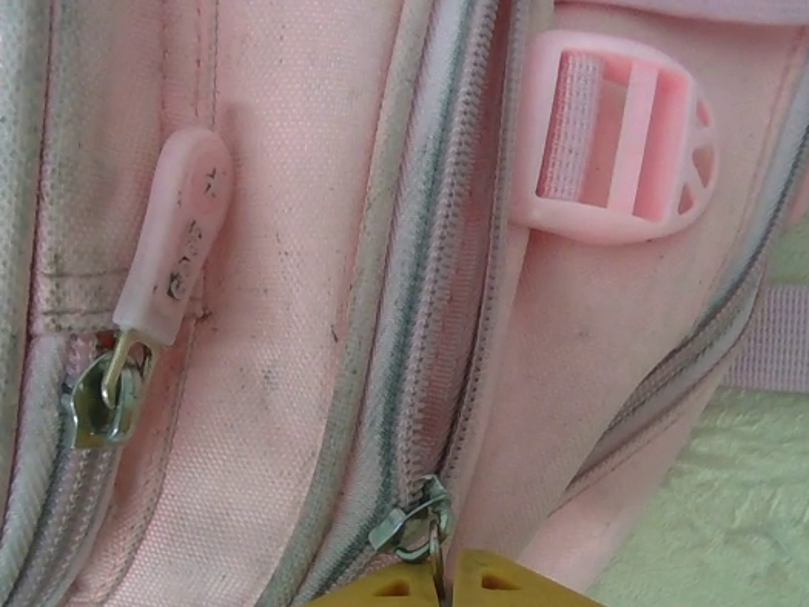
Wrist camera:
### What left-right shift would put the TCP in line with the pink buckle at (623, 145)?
right: 2.7 cm

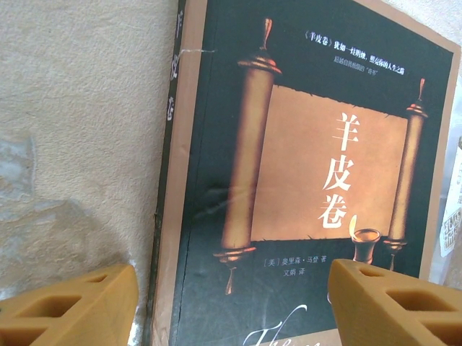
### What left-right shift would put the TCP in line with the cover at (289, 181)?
right: 2.1 cm

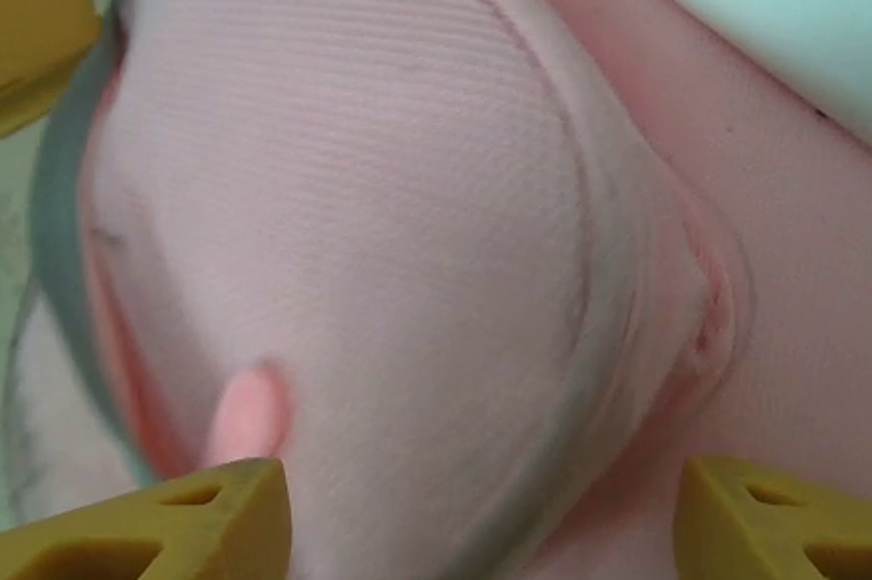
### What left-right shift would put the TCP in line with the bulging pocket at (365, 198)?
left: 2.0 cm

